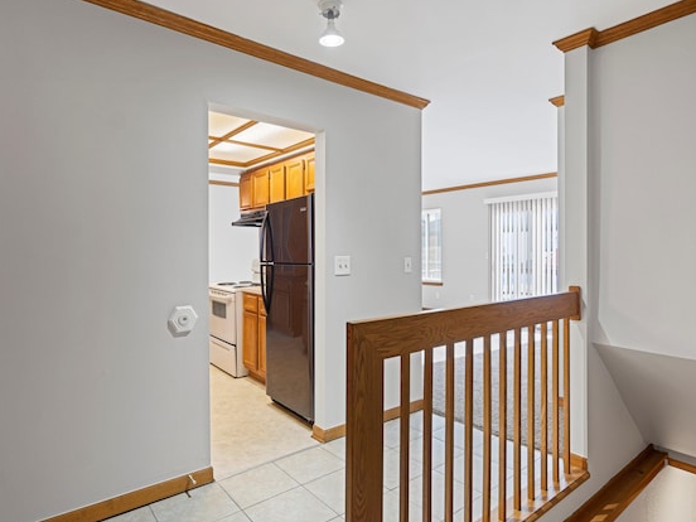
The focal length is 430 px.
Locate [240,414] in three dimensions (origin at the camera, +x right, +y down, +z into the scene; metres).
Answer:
(-0.81, 1.15, 3.31)

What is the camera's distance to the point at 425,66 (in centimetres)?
269

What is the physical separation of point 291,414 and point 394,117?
2338mm

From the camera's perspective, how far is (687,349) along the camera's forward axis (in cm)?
211

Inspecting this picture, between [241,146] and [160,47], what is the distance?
6.20 feet

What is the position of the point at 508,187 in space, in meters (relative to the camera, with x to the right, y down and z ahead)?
(2.66, -1.22, 7.06)

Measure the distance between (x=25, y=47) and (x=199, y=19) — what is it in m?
0.77

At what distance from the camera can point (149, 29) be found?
2.10 metres

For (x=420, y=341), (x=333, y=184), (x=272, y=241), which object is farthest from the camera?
(x=272, y=241)

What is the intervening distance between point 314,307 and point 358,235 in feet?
1.89

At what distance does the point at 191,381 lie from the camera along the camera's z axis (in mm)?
2272

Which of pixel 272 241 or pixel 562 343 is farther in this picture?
pixel 272 241

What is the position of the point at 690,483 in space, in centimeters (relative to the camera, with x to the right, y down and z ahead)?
(237, 154, 300)

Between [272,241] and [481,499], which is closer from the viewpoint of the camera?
[481,499]

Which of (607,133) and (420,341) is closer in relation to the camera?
(420,341)

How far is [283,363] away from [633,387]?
2.30 metres

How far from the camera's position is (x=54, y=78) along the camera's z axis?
6.12 feet

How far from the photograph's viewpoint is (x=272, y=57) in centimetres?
250

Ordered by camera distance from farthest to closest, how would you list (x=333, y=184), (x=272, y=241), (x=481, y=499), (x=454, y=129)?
(x=454, y=129) → (x=272, y=241) → (x=333, y=184) → (x=481, y=499)

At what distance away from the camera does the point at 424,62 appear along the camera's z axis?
8.66 feet

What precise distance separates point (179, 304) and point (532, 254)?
589 cm

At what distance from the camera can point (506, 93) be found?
10.4 feet

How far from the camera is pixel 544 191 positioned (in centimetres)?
654
